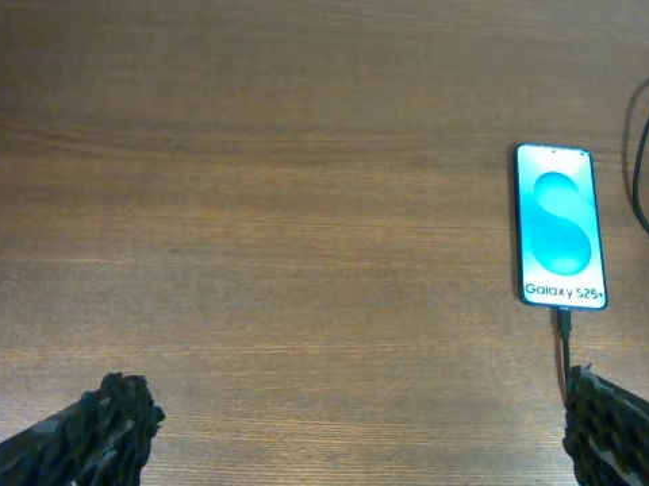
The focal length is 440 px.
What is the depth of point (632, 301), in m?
0.384
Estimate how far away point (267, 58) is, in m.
0.442
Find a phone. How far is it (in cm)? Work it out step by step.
Position in the image: (561, 272)
Edges: (518, 228), (598, 224)
Span in the image = √((598 − 518)² + (228 − 224)²) = 80 px
Actual span ≈ 7.5 cm
Distance from the camera = focal length × actual span / span in the image = 440 × 7.5 / 80 = 41.2 cm
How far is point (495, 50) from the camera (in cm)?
46.9
